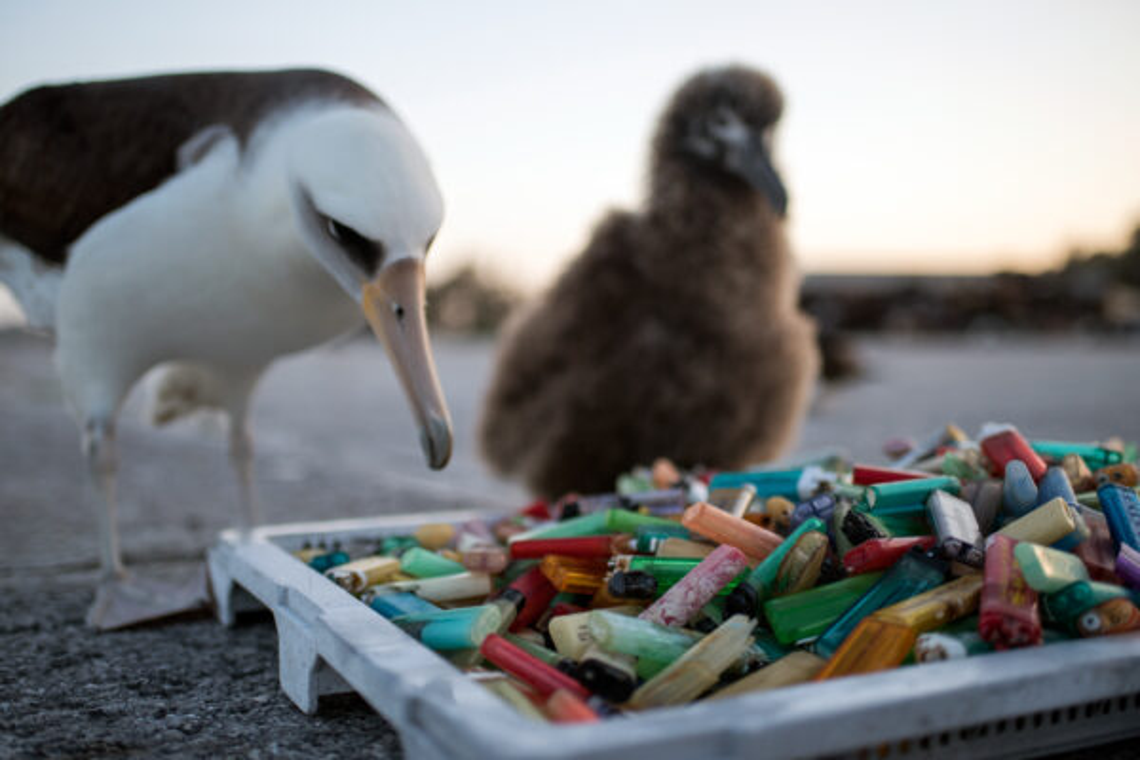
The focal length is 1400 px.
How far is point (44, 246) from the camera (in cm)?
113.4
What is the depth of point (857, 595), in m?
0.857
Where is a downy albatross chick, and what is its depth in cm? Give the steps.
Pixel: (667, 314)
Edge pixels: (561, 493), (781, 101)
Apparent size = sqrt((781 - 561)**2 + (493 - 101)**2) = 450 px
Real size ~ 45.0 cm
Depth = focal length * real size / apparent size = 1400 * 45.0 / 450 = 140.0 cm
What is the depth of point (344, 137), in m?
0.968
